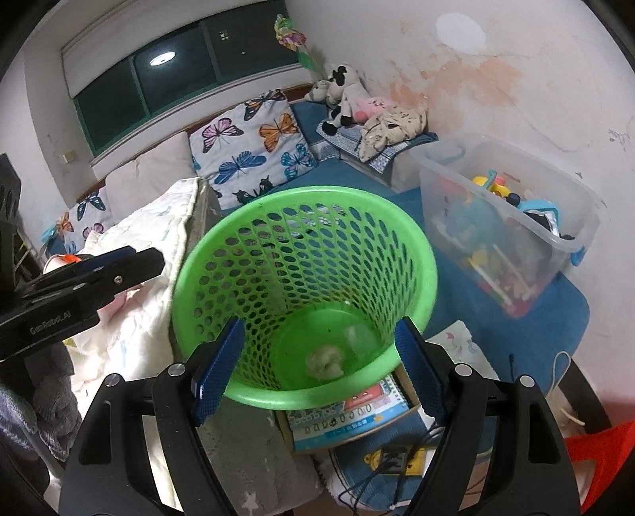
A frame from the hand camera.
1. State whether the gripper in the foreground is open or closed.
Open
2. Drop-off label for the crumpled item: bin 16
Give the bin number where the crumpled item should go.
Bin 16
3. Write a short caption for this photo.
A green perforated basket sits among household clutter near a couch, seen from a gripper's camera.
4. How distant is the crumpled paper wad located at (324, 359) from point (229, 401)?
19.3 cm
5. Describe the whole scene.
A bright green plastic basket with a small crumpled item inside sits in the middle of a cluttered room. Behind it are a blue seat, butterfly-print pillows, stuffed toys and a clear plastic bin of colorful items. Black gripper arms with blue-tipped fingers frame the foreground, and the wall at the right is stained.
